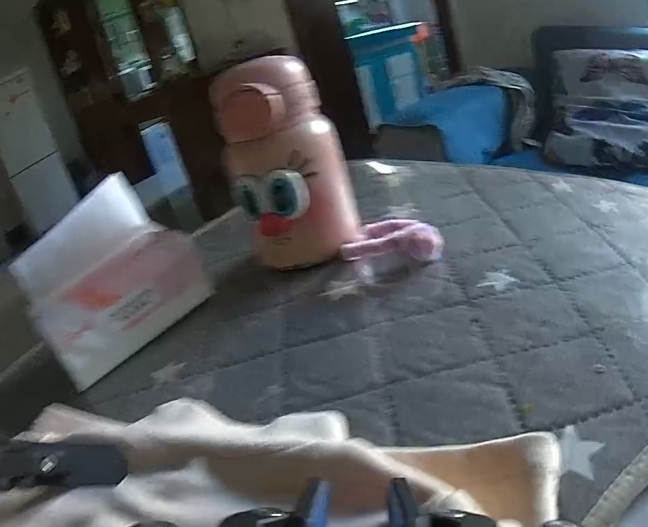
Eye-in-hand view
Comparing the spot at pixel 167,23 and the spot at pixel 30,48, the smaller distance from the camera belongs to the spot at pixel 167,23.
Along the camera's viewing axis, the spot at pixel 124,241 is 37.3 centimeters out.
In the depth comparison of the spot at pixel 492,289 and the spot at pixel 577,51, the closer one is the spot at pixel 492,289.
Measured point to point, the spot at pixel 492,289 and the spot at pixel 179,344 are 21.0 centimeters apart.
